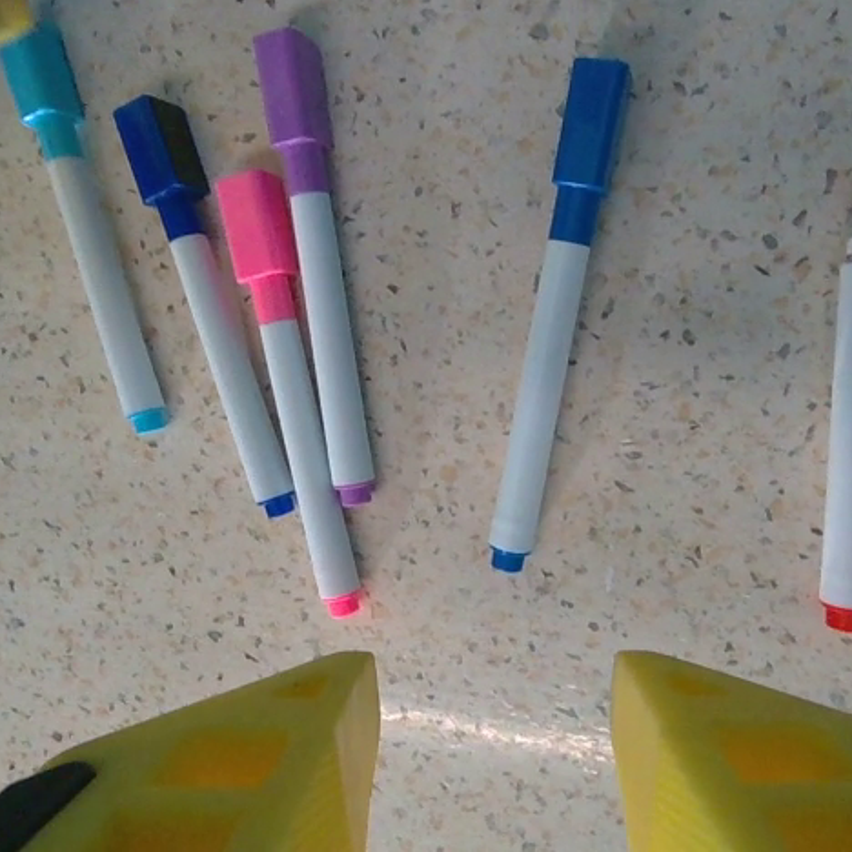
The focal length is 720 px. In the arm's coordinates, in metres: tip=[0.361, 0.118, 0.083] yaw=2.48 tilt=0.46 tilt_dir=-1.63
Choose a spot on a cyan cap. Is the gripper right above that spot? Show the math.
Cyan cap: at (40, 84)
Going straight down, the gripper lands at: (577, 549)
Error right in the image ≈ -0.132 m
Error up in the image ≈ 0.113 m
Image right, in the arm's axes = (cos(yaw), sin(yaw)) = (cos(2.48), sin(2.48)) = (-0.789, 0.614)
Image up, in the arm's axes = (-sin(yaw), cos(yaw)) = (-0.614, -0.789)
Move = error right × image right + error up × image up = -0.132 × (-0.789, 0.614) + 0.113 × (-0.614, -0.789) = (0.035, -0.170) m
New position = tip + move = (0.361, 0.118) + (0.035, -0.170) = (0.396, -0.052) m
Distance to move = √(0.035² + (-0.170)²) = 0.174 m
Lined up (within 0.02 m)? 0.174 ≥ 0.02, so no
